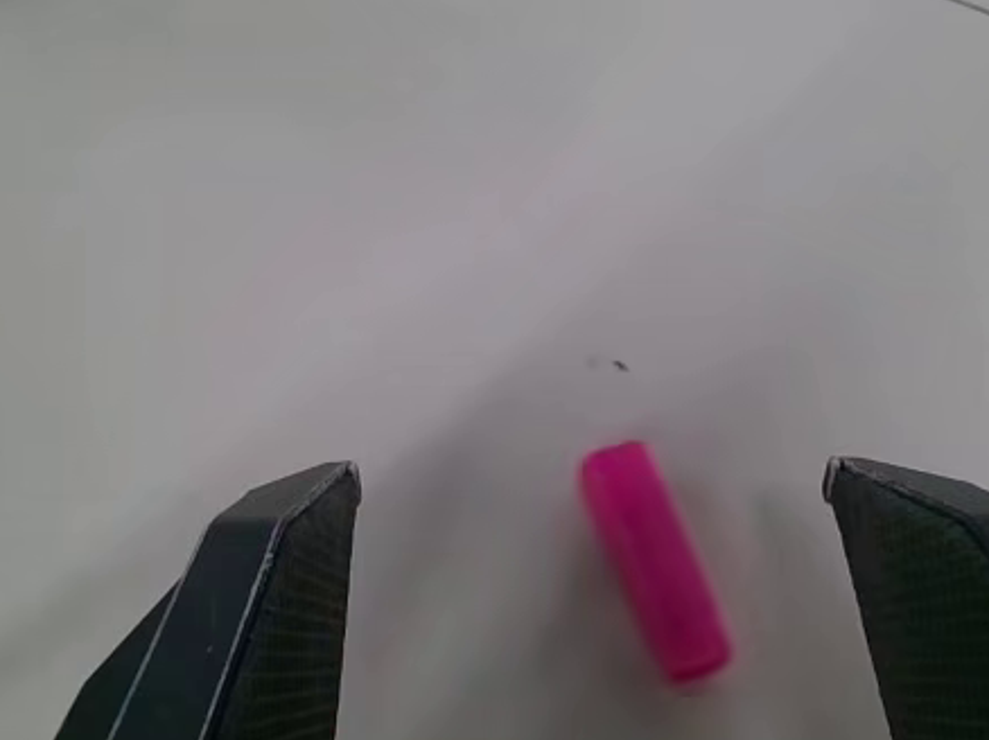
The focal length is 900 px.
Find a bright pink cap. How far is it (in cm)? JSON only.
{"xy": [626, 499], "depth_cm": 11.4}
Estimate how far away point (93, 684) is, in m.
0.062
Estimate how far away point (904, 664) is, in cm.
8.4
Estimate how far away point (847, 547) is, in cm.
9.7
